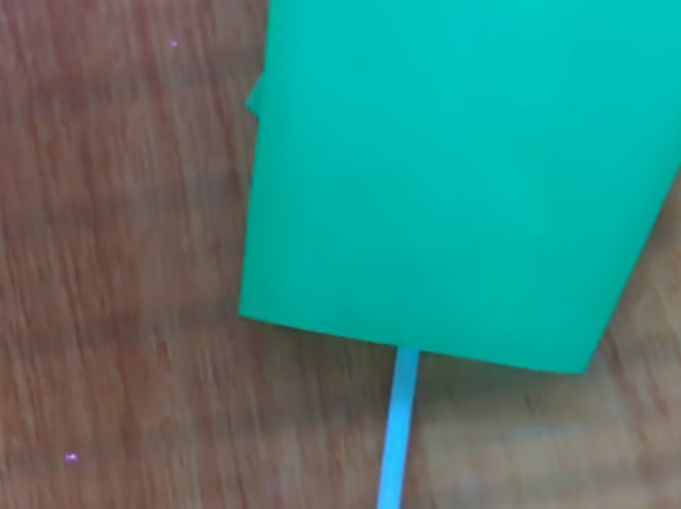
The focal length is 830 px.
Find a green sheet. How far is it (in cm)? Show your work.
Position in the image: (481, 109)
Endpoints: (257, 155), (672, 179)
Apparent span = √((672 − 257)² + (179 − 155)²) = 416 px
Physical span ≈ 13.0 cm
Depth = focal length × physical span / apparent span = 830 × 13.0 / 416 = 25.9 cm
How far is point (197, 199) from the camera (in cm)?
28.3
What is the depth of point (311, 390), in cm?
28.6
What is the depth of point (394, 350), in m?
0.285
